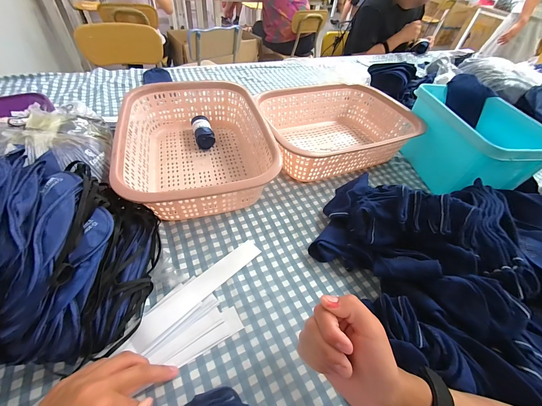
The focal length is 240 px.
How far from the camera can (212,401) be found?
0.260 metres

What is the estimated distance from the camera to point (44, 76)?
0.744 m

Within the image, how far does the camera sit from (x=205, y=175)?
1.727 ft

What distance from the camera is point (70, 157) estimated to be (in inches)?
14.74

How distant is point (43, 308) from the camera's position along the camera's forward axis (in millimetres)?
244

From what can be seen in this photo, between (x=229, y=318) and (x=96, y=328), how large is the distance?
15.8 centimetres

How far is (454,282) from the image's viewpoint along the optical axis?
0.317 meters

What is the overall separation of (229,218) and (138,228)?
15.9cm

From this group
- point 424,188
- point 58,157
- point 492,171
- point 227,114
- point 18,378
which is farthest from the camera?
point 227,114

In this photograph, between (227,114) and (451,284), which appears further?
(227,114)

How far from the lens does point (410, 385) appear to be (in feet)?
0.734

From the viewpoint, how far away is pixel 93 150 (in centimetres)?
41.2

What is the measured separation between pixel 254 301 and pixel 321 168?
11.60 inches

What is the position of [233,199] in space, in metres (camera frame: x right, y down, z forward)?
(-0.066, -0.006, 0.425)

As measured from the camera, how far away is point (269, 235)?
1.467 ft

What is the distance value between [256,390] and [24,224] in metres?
0.322

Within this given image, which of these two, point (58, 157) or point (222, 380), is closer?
point (222, 380)

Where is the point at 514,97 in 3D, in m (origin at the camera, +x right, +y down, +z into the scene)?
(0.729, -0.317, 0.724)

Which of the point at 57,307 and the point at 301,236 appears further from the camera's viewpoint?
the point at 301,236

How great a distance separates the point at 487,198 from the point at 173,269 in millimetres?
531

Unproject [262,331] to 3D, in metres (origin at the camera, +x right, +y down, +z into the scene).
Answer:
(-0.011, 0.181, 0.339)

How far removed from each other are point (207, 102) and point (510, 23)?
258.9cm

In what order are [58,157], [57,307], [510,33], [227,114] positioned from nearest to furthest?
[57,307] < [58,157] < [227,114] < [510,33]
